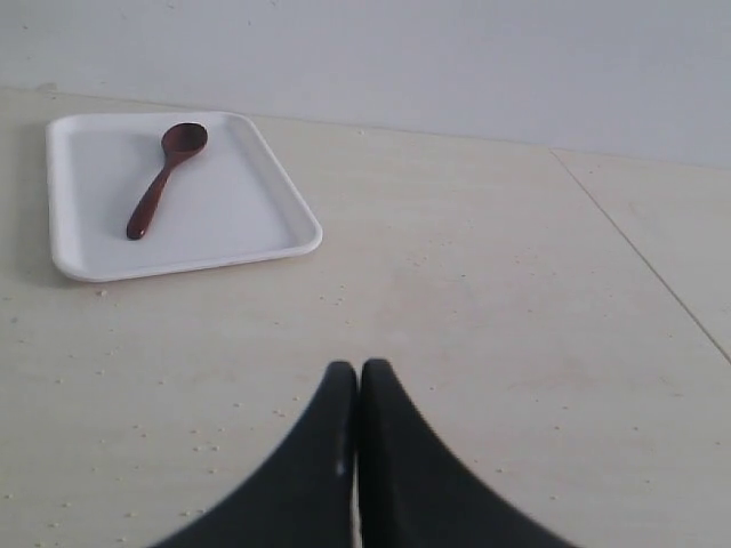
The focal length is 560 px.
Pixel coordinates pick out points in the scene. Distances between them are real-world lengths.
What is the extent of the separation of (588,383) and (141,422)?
0.285m

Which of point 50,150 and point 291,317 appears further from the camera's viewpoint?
point 50,150

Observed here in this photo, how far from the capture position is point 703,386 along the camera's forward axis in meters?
0.402

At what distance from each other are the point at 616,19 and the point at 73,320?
0.613 m

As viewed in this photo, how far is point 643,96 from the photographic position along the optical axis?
689 millimetres

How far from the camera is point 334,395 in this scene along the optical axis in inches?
3.86

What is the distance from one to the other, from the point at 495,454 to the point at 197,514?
0.165 metres

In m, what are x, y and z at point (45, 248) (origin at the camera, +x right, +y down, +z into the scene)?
(-0.228, -0.002, 0.408)

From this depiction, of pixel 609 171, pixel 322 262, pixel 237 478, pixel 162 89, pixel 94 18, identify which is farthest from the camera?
pixel 609 171

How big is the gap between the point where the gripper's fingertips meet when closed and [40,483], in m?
0.228

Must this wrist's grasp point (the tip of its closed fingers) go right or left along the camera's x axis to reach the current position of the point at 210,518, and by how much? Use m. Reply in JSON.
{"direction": "left", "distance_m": 0.017}

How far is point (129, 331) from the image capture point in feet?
1.173

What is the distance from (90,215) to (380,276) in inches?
9.21

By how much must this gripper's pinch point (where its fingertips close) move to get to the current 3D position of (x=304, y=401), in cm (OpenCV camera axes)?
(-3.4, 5.8, 21.5)

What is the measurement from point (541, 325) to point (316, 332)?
0.173 m

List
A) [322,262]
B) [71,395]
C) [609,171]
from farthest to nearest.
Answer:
[609,171], [322,262], [71,395]

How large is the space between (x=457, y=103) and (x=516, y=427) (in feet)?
1.426

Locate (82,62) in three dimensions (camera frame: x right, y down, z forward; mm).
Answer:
(-296, -200, 600)

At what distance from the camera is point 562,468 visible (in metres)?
0.326

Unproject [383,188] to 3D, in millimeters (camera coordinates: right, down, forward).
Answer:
(21, -63, 566)

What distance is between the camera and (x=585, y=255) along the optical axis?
52.3 centimetres

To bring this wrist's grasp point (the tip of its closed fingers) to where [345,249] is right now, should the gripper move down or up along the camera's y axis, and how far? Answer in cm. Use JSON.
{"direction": "up", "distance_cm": 3.3}

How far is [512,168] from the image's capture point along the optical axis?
657 mm

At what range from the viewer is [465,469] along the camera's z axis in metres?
0.078

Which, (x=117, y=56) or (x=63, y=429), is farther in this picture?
(x=117, y=56)

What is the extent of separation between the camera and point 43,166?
0.494 m

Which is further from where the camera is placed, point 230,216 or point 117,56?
point 117,56
